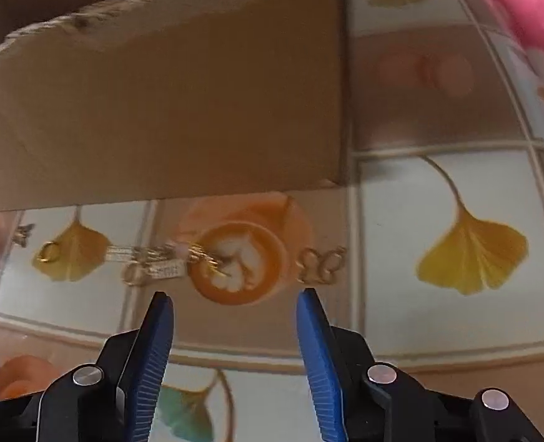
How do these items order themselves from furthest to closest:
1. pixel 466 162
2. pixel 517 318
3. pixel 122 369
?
pixel 466 162
pixel 517 318
pixel 122 369

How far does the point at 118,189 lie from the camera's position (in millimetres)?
183

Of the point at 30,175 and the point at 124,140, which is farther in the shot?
the point at 30,175

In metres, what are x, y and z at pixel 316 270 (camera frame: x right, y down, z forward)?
(0.019, 0.021, 0.163)

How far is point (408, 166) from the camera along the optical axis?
17.7cm

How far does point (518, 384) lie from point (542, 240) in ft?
0.208

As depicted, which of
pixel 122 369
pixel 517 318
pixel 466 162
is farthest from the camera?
pixel 466 162

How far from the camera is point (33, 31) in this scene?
3.71 inches

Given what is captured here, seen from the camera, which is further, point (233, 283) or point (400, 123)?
point (400, 123)

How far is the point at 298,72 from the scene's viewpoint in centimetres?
11.9

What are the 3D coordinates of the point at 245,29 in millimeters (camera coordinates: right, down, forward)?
(-7, -56, 103)

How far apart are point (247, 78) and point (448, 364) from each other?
5.14 inches

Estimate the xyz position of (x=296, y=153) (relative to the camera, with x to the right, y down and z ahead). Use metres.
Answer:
(0.010, -0.028, 0.158)

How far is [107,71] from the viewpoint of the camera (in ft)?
0.375

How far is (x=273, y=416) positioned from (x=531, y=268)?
0.124m

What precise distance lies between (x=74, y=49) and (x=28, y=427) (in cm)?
11.0

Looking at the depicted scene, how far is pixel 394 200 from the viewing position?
171 mm

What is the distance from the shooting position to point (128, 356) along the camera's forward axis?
84 mm

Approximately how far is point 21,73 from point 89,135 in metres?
0.041

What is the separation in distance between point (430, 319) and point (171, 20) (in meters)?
0.142

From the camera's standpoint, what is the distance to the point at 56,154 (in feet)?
0.509

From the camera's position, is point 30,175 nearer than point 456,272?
No

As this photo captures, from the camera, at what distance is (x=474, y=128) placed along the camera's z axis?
17.6cm
